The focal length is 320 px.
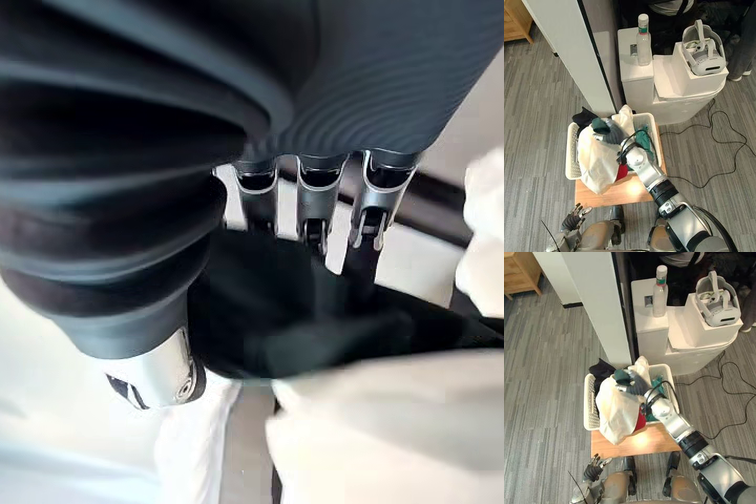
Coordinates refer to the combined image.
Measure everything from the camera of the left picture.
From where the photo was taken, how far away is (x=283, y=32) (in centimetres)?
5.1

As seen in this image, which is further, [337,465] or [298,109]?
[337,465]

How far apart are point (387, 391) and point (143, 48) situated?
9.5 cm

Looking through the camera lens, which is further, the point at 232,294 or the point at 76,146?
the point at 232,294

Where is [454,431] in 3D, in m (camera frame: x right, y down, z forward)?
(0.051, 0.046, 0.076)

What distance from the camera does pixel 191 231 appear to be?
0.067 meters

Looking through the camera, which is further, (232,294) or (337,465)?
(232,294)

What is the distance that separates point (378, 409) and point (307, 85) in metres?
0.082

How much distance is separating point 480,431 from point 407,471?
0.069 feet

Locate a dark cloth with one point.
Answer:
[288, 316]

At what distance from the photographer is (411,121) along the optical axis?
0.250ft

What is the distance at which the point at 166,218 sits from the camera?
6.4 cm

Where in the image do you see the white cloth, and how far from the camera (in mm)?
(435, 421), 78 mm

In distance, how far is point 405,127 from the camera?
3.08 inches

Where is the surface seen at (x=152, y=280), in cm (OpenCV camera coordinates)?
(-2.3, 0.7, 7.4)

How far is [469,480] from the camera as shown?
0.233ft

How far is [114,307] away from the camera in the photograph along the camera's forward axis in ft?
0.239

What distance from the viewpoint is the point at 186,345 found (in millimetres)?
103
